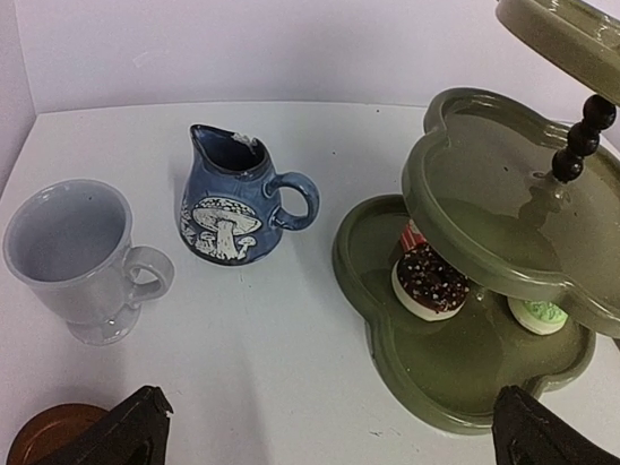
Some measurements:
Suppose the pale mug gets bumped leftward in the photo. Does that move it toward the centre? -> no
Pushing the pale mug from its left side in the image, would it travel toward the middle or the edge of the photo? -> the middle
